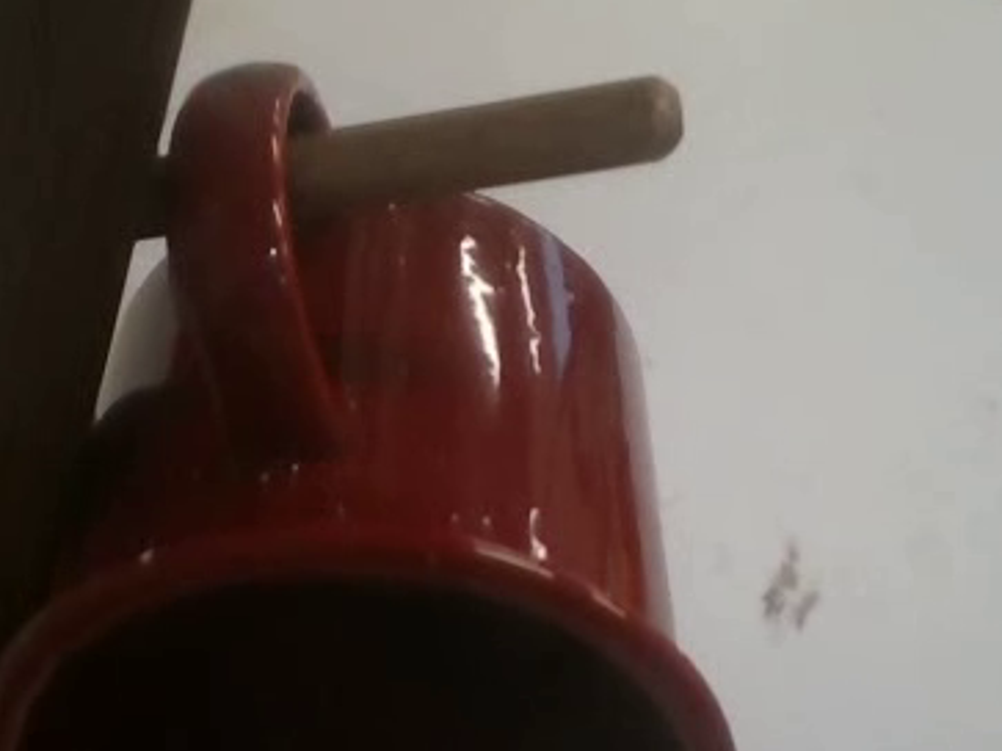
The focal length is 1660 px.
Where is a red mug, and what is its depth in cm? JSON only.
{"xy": [349, 666], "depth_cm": 26.5}
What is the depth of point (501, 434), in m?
0.208
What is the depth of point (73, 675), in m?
0.235
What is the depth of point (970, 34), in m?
0.572
